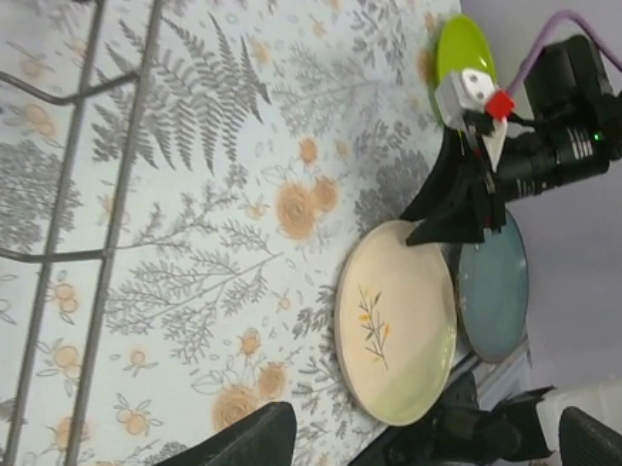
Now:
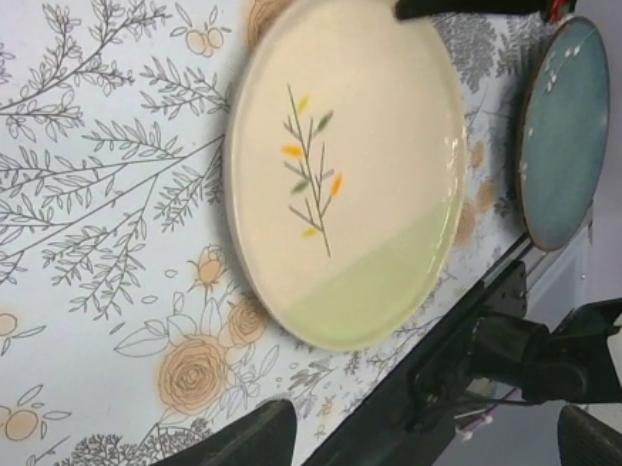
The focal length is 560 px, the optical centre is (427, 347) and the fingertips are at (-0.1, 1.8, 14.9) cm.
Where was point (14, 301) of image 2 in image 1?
[145, 345]
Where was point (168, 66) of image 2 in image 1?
[236, 224]
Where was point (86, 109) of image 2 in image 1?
[193, 243]
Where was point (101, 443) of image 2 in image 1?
[177, 449]
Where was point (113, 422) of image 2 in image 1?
[184, 435]
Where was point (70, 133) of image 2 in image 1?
[184, 255]
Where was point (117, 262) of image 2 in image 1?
[199, 331]
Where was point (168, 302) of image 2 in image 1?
[224, 361]
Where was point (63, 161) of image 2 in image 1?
[179, 270]
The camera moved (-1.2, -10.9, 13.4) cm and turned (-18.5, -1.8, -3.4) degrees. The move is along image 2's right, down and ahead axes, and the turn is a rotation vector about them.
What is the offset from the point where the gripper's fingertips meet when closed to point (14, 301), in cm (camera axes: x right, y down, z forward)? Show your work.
In image 1: (145, 345)
Lens distortion: small
Corrected for the turn = (145, 345) rotated by (18.5, 1.8, 3.4) degrees = (157, 141)
Parallax in y = 141 - 301 = -160 px
Pixels from centre = 141 - 347 = -206 px
Depth = (focal length * move down - pixels from centre * move ahead) / parallax = (560 * (-10.9) - (-206) * 13.4) / (-160) = (-6104 - (-2760.4)) / (-160) = -3343.6 / (-160) = 20.9 cm
Right of the camera ~ -15.6 cm
Down from the camera ~ -1.7 cm
From the fingertips = (right, down, depth) - fingertips = (-15.6, -1.7, 20.9) - (-0.1, 1.8, 14.9) = (-15.5, -3.5, 6.0) cm
Would the fingertips close on that exact spot? no
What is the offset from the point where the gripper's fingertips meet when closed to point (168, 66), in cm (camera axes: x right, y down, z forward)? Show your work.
In image 1: (236, 224)
Lens distortion: small
Corrected for the turn = (236, 224) rotated by (18.5, 1.8, 3.4) degrees = (245, 2)
Parallax in x = 245 - 168 = 77 px
Pixels from centre = 245 - 427 = -182 px
Depth = (focal length * move right - pixels from centre * move ahead) / parallax = (560 * (-1.2) - (-182) * 13.4) / 77 = (-672 - (-2438.8)) / 77 = 1766.8 / 77 = 22.9 cm
Right of the camera ~ -10.8 cm
Down from the camera ~ -11.6 cm
From the fingertips = (right, down, depth) - fingertips = (-10.8, -11.6, 22.9) - (-0.1, 1.8, 14.9) = (-10.7, -13.4, 8.0) cm
Would the fingertips close on that exact spot? no
